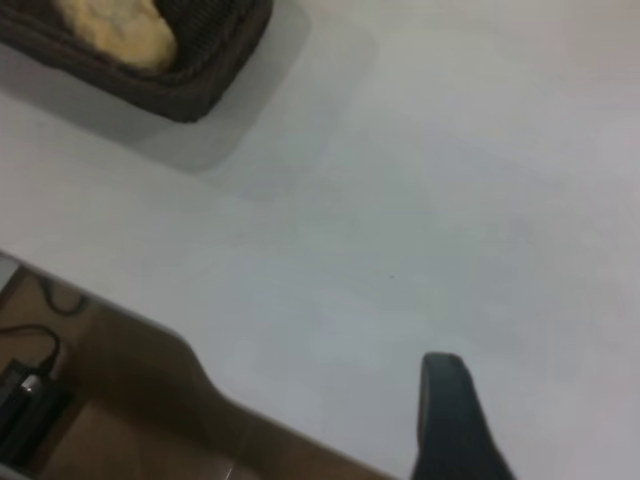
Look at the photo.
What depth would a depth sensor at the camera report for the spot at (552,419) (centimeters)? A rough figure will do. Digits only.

41

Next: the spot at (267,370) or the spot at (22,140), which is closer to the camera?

spot at (267,370)

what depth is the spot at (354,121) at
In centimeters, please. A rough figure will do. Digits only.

50

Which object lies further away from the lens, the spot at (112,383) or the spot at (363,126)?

spot at (112,383)

